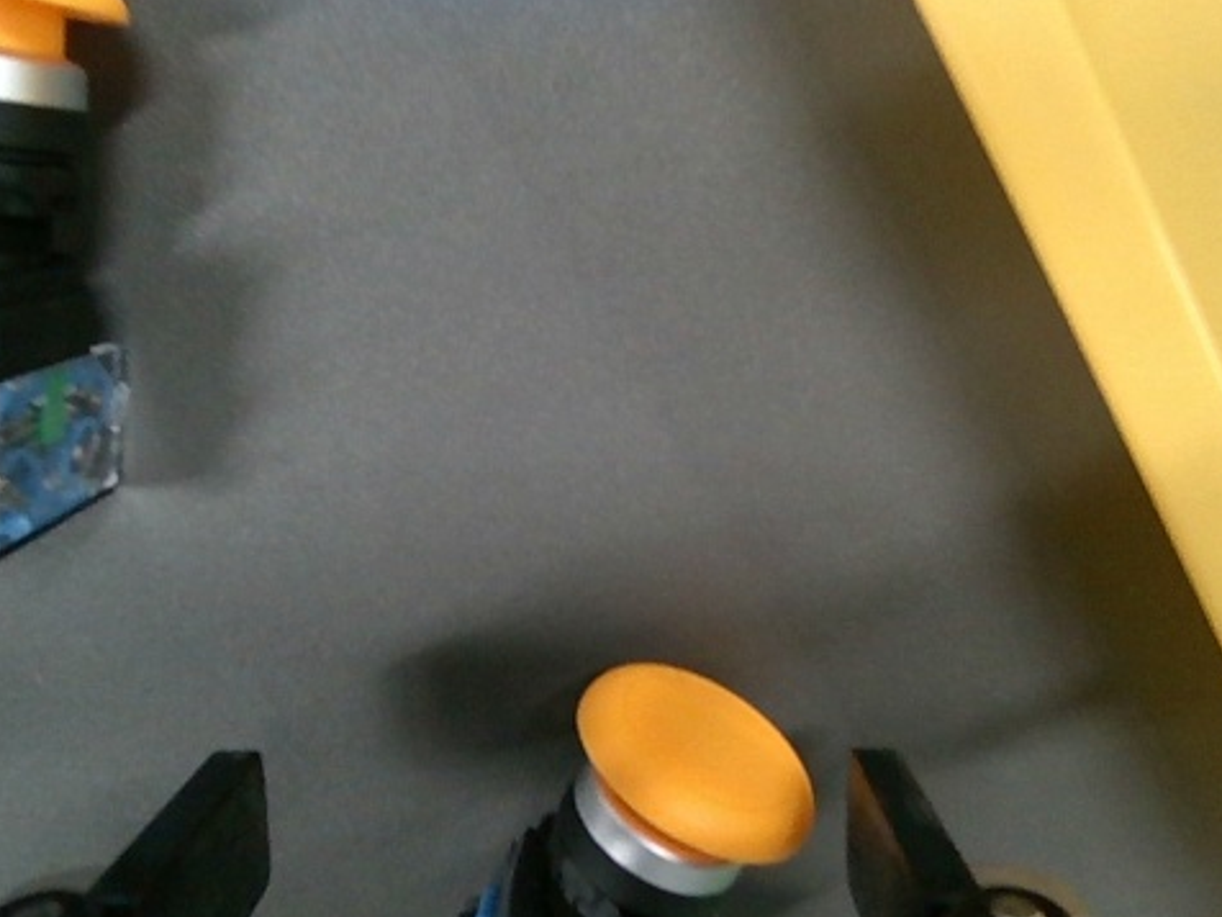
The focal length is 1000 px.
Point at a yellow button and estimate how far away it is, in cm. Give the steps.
Pixel: (689, 759)
Endpoints: (584, 699), (806, 832)
Span in pixels = √((806 − 584)² + (832 − 699)²) = 259 px
Actual span ≈ 3.7 cm
Depth = focal length × actual span ÷ span in pixels = 1000 × 3.7 ÷ 259 = 14.3 cm
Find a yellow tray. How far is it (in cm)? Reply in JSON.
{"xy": [1169, 1], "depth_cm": 14.1}
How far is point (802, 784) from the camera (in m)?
0.148
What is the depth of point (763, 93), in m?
0.146
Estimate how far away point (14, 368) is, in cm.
12.8
